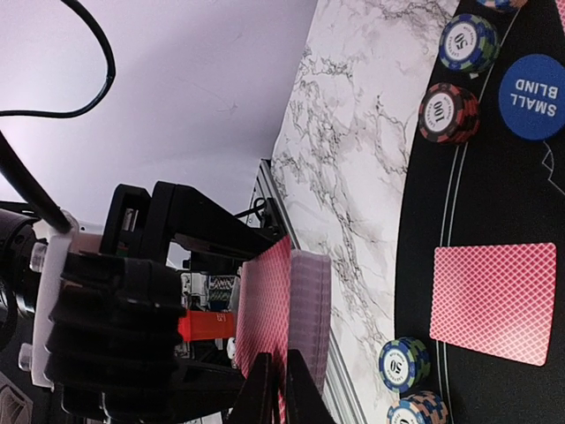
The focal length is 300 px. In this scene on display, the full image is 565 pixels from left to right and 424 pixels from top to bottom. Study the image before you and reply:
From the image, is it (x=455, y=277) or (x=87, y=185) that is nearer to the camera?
(x=455, y=277)

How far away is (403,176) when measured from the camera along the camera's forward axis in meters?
0.228

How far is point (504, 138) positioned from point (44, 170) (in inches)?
29.94

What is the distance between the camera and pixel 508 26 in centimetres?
12.2

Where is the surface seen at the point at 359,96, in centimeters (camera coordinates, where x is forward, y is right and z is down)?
(29.2, 8.7, -11.7)

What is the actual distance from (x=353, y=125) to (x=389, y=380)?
24.1 cm

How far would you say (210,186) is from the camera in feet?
2.180

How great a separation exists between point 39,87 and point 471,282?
68.5 cm

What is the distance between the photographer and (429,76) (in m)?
0.197

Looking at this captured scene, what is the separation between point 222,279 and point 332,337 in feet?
1.892

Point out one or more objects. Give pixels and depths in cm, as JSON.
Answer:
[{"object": "held red-backed cards", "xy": [267, 305], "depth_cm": 12.1}]

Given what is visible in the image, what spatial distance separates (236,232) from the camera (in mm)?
139

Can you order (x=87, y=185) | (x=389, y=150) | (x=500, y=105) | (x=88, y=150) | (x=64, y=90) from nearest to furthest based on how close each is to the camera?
(x=500, y=105)
(x=389, y=150)
(x=64, y=90)
(x=88, y=150)
(x=87, y=185)

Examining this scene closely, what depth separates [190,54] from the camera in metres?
0.472

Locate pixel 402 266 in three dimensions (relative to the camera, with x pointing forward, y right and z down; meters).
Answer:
(0.218, 0.097, 0.043)

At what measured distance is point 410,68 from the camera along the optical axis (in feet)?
0.718

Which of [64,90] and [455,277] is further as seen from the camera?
[64,90]

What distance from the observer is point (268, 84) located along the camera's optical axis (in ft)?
1.772
